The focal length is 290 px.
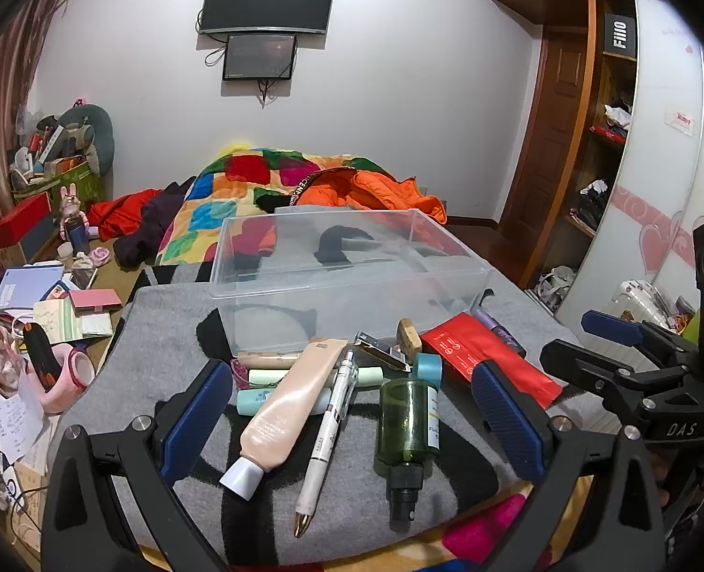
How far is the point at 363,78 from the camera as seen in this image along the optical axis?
4.825 feet

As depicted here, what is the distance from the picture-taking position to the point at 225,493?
0.134 m

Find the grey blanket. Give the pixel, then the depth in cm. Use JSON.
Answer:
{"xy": [155, 334], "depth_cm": 23.8}

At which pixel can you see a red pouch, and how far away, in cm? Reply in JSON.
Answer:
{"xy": [502, 350], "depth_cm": 21.6}

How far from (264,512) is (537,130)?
265.4cm

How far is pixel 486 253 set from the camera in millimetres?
2036

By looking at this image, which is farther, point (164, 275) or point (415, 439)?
point (164, 275)

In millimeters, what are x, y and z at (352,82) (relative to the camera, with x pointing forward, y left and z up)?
(1471, 1, 1264)

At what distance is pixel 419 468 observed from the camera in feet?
0.479

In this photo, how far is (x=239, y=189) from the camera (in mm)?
779

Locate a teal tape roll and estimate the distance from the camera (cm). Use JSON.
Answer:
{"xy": [428, 366], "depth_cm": 20.7}

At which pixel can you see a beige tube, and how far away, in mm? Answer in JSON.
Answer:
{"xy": [287, 404], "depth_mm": 183}

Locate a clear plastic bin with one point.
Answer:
[348, 267]

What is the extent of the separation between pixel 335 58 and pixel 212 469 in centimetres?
191.8

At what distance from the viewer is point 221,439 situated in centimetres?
16.9

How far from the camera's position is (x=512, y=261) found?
2.005 meters

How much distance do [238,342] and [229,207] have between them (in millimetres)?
602

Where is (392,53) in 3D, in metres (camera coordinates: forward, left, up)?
(1.392, -0.259, 1.484)

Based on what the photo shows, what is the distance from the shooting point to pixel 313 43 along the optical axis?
1.251 meters

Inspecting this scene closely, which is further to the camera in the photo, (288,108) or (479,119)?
(479,119)

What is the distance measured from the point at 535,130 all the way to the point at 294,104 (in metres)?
1.895

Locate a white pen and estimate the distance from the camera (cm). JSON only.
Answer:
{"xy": [327, 442], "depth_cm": 16.6}

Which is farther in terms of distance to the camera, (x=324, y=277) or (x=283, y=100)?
(x=283, y=100)
